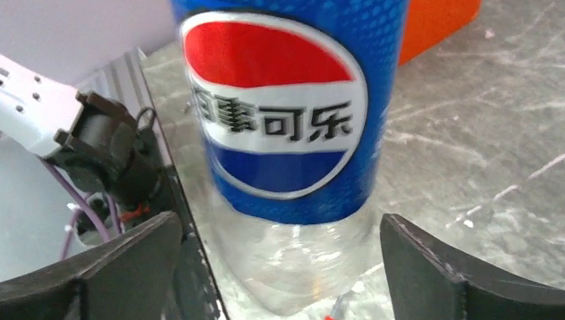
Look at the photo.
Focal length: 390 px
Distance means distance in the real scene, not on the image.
the point at (36,105) to the point at (511,316) straight line: 40.2 cm
distant one of the point at (162,245), the point at (482,46): the point at (482,46)
distance from camera to the point at (36,105): 35.7 cm
3D dist the point at (311,292) to the point at (361,225): 8.6 cm
nearer to lens (the point at (361,225) / the point at (511,316)): the point at (511,316)
the point at (480,225) camera depth: 36.5 cm
the point at (482,46) distance from the point at (480,225): 24.0 cm
